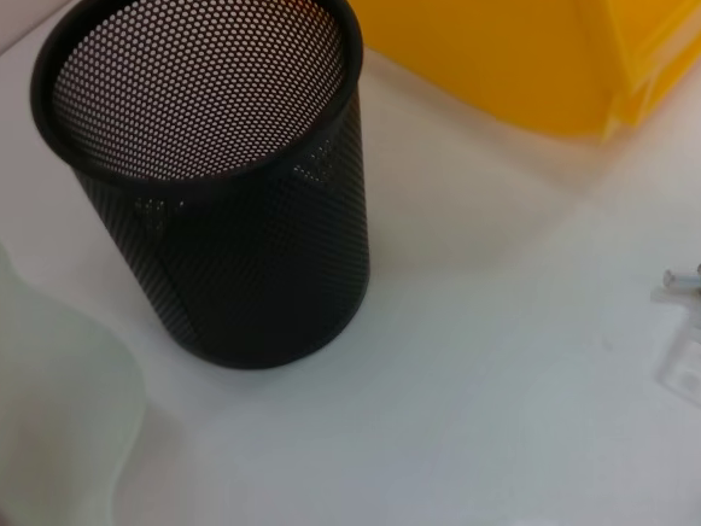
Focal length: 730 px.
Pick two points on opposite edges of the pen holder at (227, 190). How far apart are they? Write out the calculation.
Real size ≈ 7.6 cm
Edges: (69, 165), (363, 157)
Size in pixels = sqrt((363 - 69)^2 + (165 - 157)^2) = 294 px
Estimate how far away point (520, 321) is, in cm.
24.9
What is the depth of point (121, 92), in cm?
21.7
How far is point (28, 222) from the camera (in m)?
0.290
